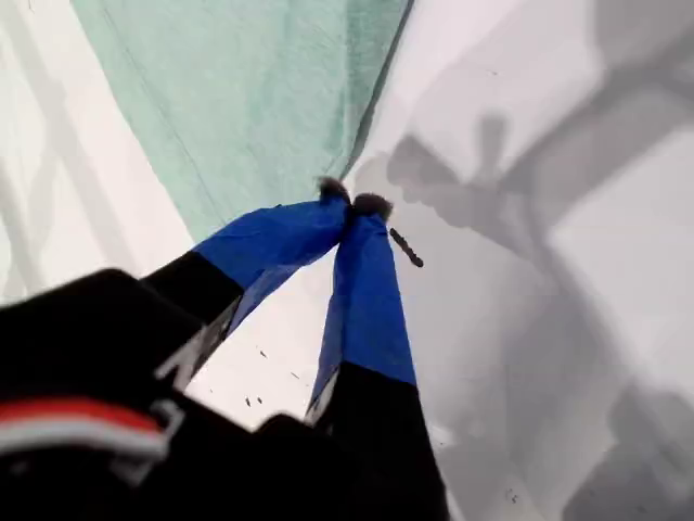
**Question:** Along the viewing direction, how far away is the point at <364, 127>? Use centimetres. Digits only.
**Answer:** 18.4

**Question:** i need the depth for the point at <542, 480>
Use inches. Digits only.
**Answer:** 6.7

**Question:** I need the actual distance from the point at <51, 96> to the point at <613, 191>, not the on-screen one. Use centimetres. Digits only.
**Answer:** 33.7

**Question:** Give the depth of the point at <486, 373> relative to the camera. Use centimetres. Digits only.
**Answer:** 17.6

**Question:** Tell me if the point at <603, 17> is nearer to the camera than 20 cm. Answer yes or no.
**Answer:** Yes.

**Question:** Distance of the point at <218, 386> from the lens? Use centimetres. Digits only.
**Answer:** 28.2

